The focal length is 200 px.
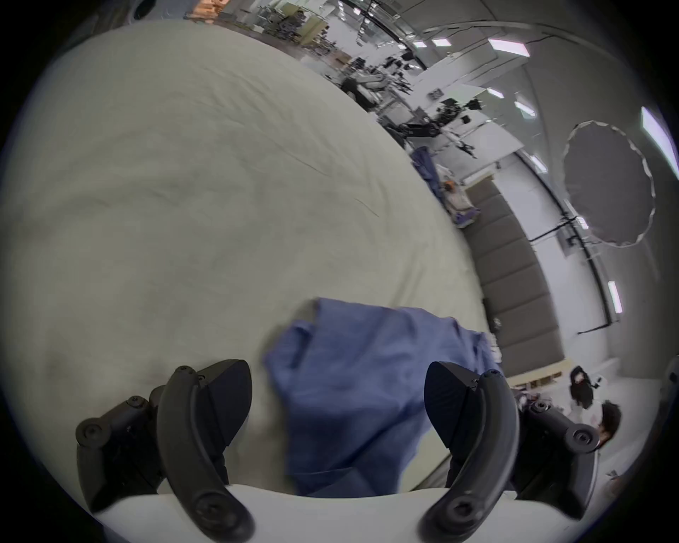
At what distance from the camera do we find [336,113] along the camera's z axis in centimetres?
38.6

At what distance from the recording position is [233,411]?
0.066 metres

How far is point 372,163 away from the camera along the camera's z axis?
37.1 cm

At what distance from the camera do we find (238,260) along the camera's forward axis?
0.114m

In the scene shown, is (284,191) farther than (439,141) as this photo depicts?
No

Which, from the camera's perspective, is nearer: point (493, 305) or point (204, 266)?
point (204, 266)

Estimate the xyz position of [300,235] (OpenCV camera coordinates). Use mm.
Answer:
(-32, -30, 159)

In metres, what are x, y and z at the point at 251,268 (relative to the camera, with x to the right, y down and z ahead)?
(-0.056, -0.003, 0.119)

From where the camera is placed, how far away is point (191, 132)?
0.372 ft

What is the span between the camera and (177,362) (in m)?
0.069

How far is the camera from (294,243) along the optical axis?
0.497ft

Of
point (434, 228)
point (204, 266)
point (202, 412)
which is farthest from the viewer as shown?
point (434, 228)

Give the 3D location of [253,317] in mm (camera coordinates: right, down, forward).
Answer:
(-50, 26, 108)

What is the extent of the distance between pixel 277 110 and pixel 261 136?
0.096 metres

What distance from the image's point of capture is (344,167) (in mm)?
271

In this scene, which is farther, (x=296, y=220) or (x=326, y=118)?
(x=326, y=118)

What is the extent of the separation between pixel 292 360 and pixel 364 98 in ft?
13.614

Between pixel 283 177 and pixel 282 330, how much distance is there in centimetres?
13.8

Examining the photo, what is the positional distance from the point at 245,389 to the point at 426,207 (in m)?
0.625

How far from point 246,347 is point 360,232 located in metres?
0.170

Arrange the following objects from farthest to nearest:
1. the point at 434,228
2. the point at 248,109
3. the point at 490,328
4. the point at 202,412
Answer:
the point at 490,328
the point at 434,228
the point at 248,109
the point at 202,412

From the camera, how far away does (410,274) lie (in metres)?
0.278

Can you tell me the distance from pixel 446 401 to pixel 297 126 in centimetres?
33.2
